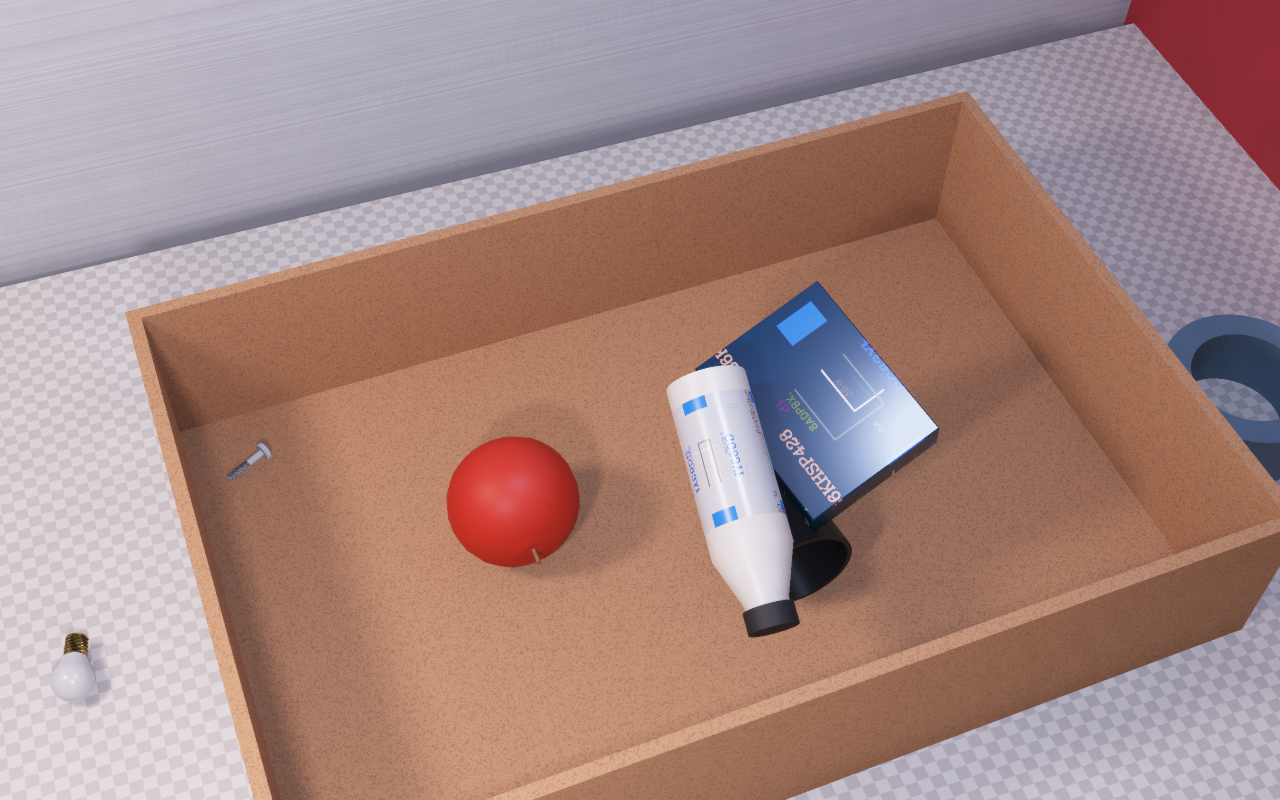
Tell me the distance from the viewpoint to the bolt seen at (250, 461). Use metres. Roughly is fine. 1.07 meters.
The spot at pixel (633, 313) nearer to the lens than the bottle seen at (736, 493)? True or false? False.
Camera-to-bulb seen at (73, 670) range (metres)? Roughly is fine. 0.95 meters.
Of the two, the box seen at (826, 405) and the spot at pixel (901, 193), which one is farther back? The spot at pixel (901, 193).
I need to know which of the spot at pixel (587, 355) and the spot at pixel (402, 666) is farther from the camera. The spot at pixel (587, 355).
